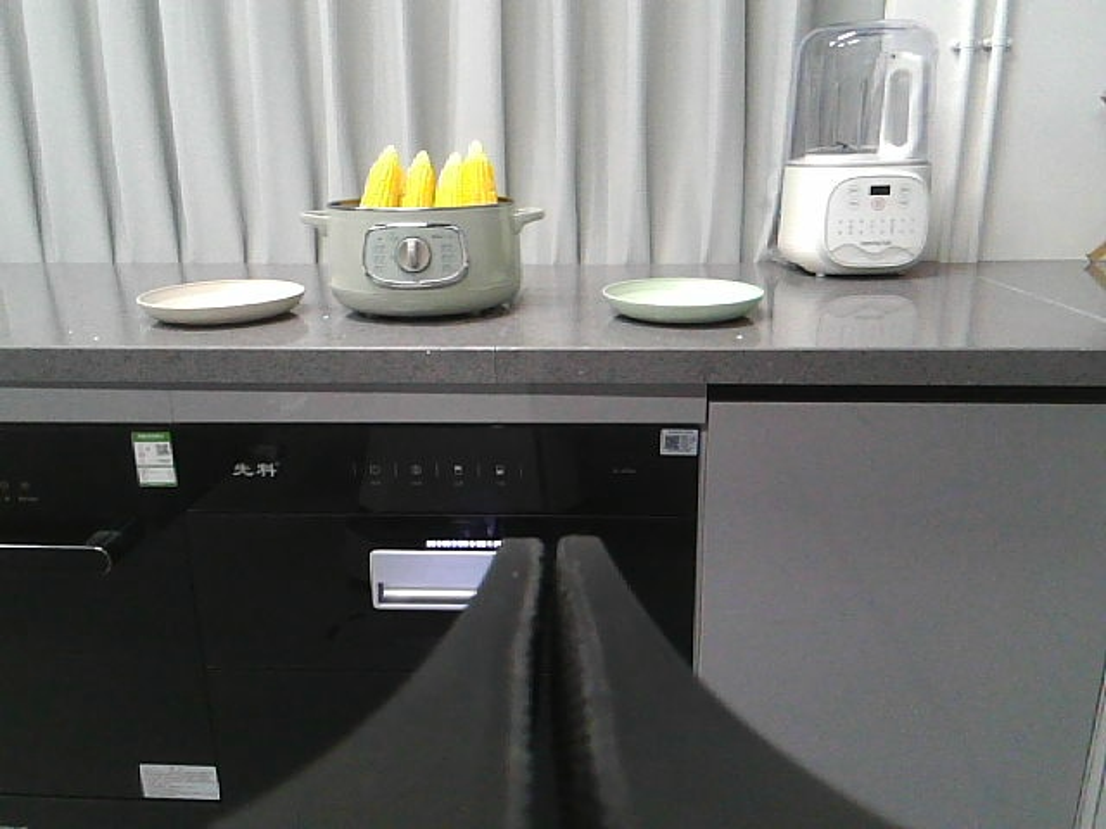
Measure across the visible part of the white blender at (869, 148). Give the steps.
Physical span ≈ 23.5 cm
Opposite edges: (785, 144), (926, 151)
Span in the image = √((926 − 785)² + (151 − 144)²) = 141 px
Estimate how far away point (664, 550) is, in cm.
98.5
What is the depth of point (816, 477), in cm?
94.4
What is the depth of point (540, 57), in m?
1.446
